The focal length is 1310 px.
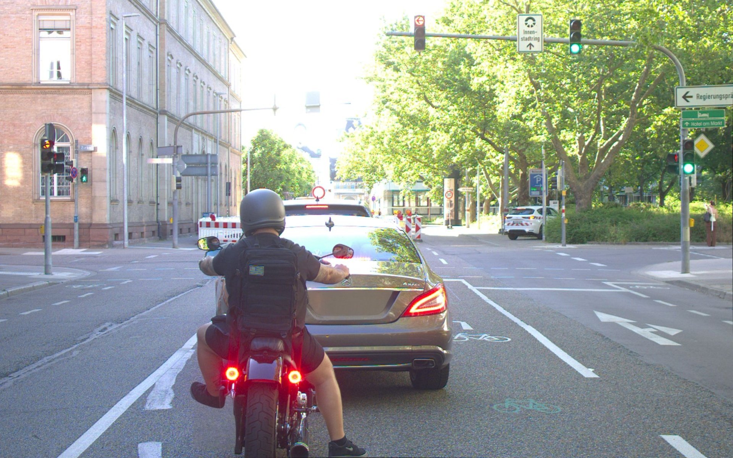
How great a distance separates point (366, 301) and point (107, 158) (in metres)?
39.8

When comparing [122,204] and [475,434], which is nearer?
[475,434]

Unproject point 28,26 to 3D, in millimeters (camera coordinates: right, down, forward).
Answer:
(-12386, -7266, 48299)

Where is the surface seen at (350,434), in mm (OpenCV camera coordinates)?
(-90, 1396, 8745)

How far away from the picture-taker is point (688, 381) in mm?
11660

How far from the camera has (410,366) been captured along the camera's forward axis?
9657 mm

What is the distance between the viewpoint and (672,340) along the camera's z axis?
1546cm

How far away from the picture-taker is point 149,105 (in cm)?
5480

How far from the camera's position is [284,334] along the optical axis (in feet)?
23.3

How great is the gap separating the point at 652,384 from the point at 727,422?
1966 mm

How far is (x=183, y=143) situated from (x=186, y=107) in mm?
2076

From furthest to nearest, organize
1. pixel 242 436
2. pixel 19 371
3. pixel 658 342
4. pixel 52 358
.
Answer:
pixel 658 342, pixel 52 358, pixel 19 371, pixel 242 436

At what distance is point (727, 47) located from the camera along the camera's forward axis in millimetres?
49501

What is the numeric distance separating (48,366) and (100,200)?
36.1 metres

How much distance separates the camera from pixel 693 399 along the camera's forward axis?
10.6 meters

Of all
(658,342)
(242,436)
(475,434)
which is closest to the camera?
(242,436)

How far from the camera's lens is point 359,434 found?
28.8ft

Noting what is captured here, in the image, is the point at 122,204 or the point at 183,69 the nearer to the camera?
the point at 122,204

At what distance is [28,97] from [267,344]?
43.3 m

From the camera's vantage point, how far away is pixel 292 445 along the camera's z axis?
746 centimetres

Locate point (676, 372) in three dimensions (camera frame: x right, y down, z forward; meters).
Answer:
(2.94, 1.39, 12.30)

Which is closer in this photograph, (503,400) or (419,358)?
(419,358)

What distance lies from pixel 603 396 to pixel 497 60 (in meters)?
48.6
